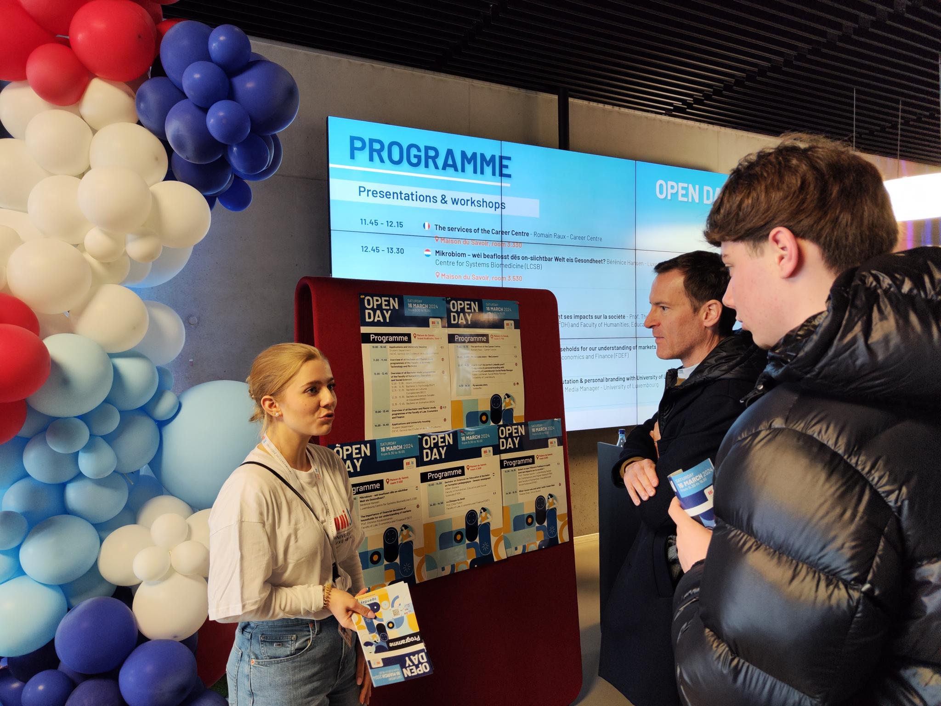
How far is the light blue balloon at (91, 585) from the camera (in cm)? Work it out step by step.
Edge pixels: (68, 606), (107, 581)
True size ≈ 15.3 cm
Size in pixels = √((107 - 68)² + (606 - 581)²) = 46 px
Focal length ≈ 660 px
Distance = focal length × true size / size in pixels = 660 × 15.3 / 46 = 219.5 cm
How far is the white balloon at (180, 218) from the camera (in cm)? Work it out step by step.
Edge pixels: (178, 181), (178, 248)
True size ≈ 21.9 cm
Size in pixels = 248 - 181 = 67 px
Distance = focal length × true size / size in pixels = 660 × 21.9 / 67 = 215.7 cm
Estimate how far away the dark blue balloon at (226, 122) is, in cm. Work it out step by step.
Edge pixels: (229, 100), (229, 145)
True size ≈ 14.4 cm
Size in pixels = 145 - 100 = 45 px
Distance = focal length × true size / size in pixels = 660 × 14.4 / 45 = 211.2 cm
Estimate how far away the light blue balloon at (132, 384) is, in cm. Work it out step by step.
Edge pixels: (131, 350), (131, 410)
True size ≈ 19.5 cm
Size in pixels = 410 - 350 = 60 px
Distance = focal length × true size / size in pixels = 660 × 19.5 / 60 = 214.5 cm
